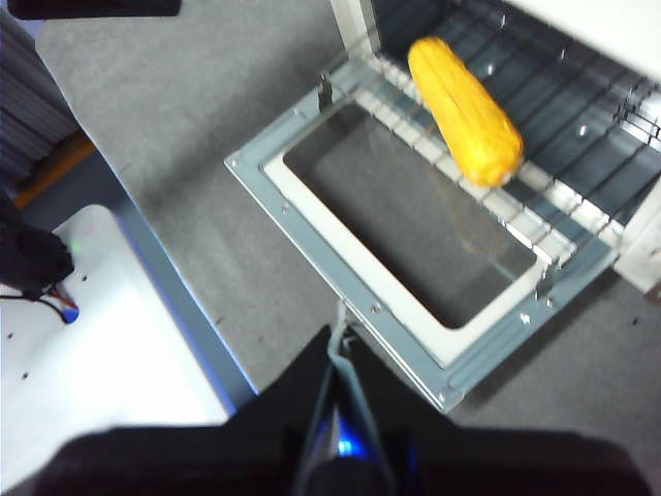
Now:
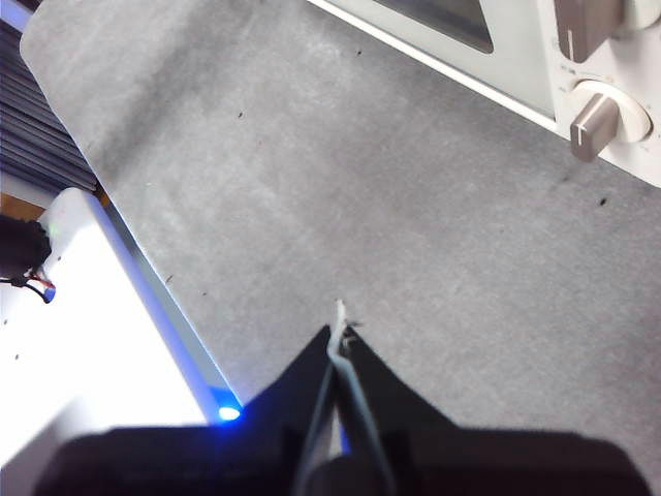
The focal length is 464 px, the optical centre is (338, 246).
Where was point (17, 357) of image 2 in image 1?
[25, 375]
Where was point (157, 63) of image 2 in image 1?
[212, 104]
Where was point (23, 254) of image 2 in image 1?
[42, 269]
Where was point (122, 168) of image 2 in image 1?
[166, 200]
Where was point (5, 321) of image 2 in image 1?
[10, 335]
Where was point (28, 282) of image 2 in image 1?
[43, 298]
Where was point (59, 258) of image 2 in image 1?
[84, 278]
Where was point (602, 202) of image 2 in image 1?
[634, 322]
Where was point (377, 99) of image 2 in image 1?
[443, 193]
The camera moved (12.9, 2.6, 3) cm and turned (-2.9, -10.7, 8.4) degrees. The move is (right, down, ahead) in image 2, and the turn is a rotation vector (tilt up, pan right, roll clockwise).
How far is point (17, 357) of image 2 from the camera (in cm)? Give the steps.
In image 1: (25, 375)
Lens distortion: small
Without the rotation = (25, 375) rotated by (2.9, 10.7, -8.4) degrees = (159, 373)
Disparity in x = 159 - 17 = 142 px
Pixels from centre = 159 - 338 = -179 px
Depth = (focal length * move right - pixels from centre * move ahead) / disparity = (464 * 12.9 - (-179) * 3) / 142 = (5985.6 - (-537)) / 142 = 6522.6 / 142 = 45.9 cm
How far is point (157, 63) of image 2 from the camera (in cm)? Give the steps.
In image 1: (212, 104)
Lens distortion: small
Without the rotation = (212, 104) rotated by (2.9, 10.7, -8.4) degrees = (280, 97)
Disparity in x = 280 - 157 = 123 px
Pixels from centre = 280 - 338 = -58 px
Depth = (focal length * move right - pixels from centre * move ahead) / disparity = (464 * 12.9 - (-58) * 3) / 123 = (5985.6 - (-174)) / 123 = 6159.6 / 123 = 50.1 cm
